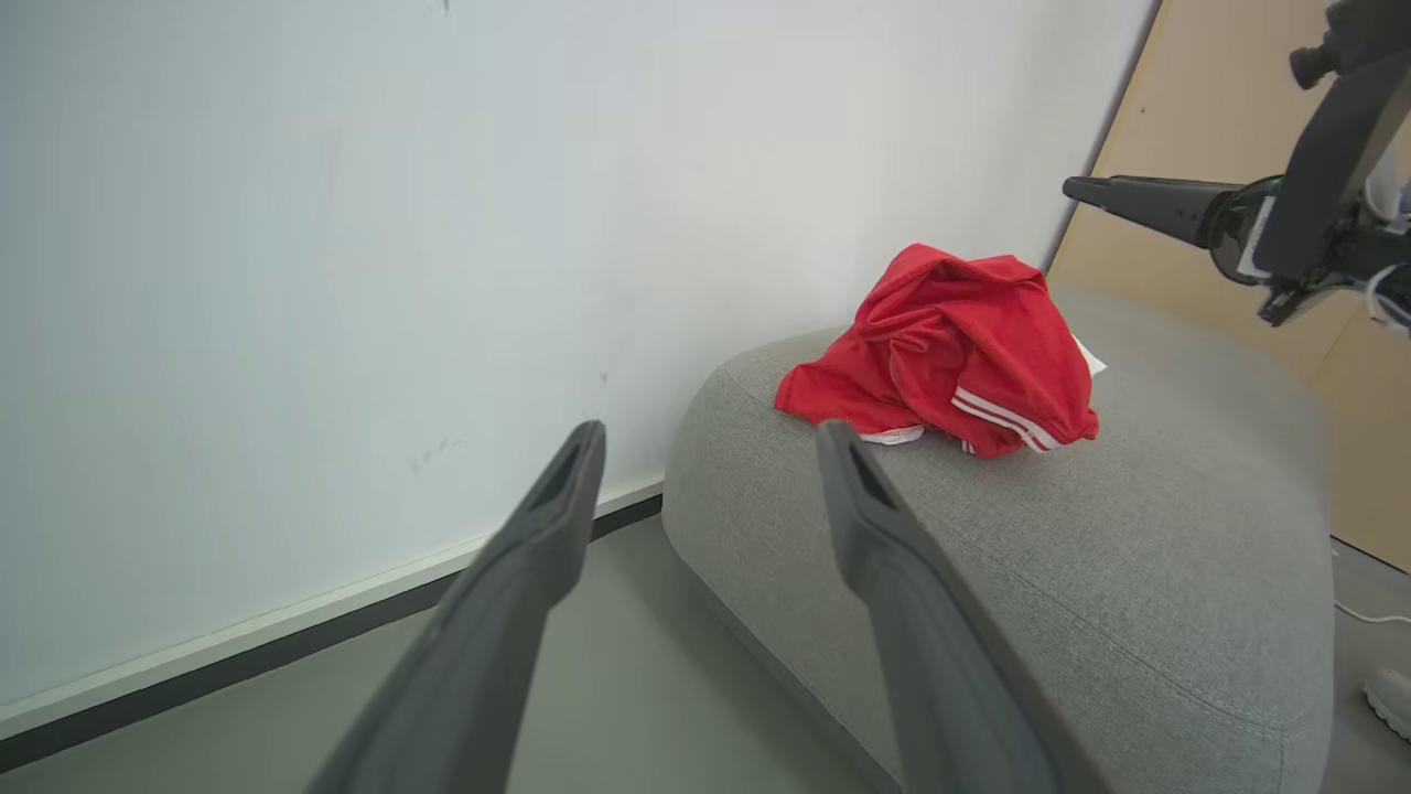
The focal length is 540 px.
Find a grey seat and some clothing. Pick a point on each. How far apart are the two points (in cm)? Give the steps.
Grey seat: at (1133, 542), depth ≈ 37.7 cm
Clothing: at (957, 360), depth ≈ 41.3 cm
Difference in the image plane ≈ 17.6 cm
Depth difference = 41.3 − 37.7 = 3.6 cm
Total distance = √(difference in the image plane² + depth difference²) = √(17.6² + 3.6²) = 18.0 cm
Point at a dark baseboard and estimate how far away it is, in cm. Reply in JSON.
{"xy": [135, 701], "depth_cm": 44.5}
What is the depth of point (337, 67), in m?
0.353
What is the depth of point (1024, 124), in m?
0.975
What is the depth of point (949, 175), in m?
0.892
